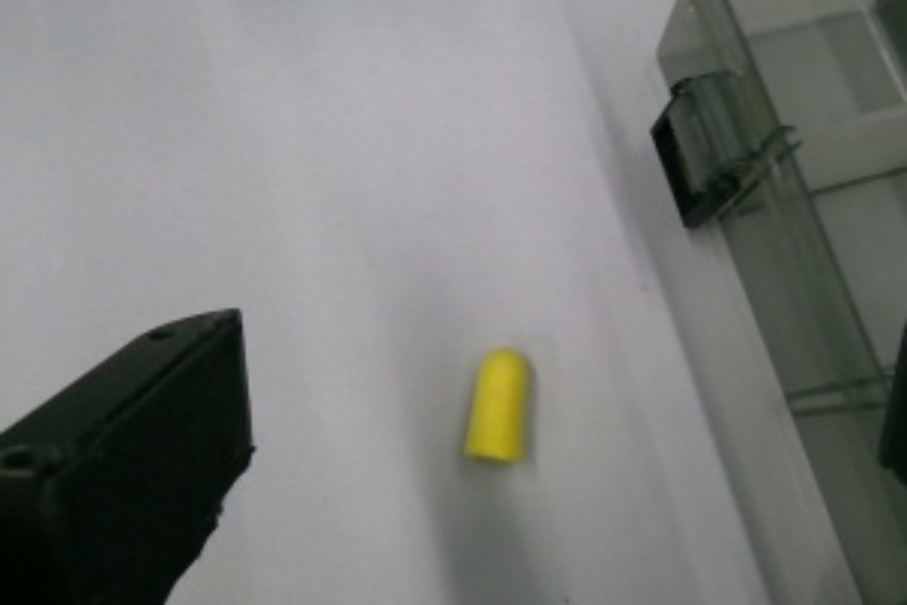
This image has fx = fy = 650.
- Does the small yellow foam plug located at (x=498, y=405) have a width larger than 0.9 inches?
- no
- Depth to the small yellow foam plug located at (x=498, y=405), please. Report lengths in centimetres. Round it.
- about 14 centimetres
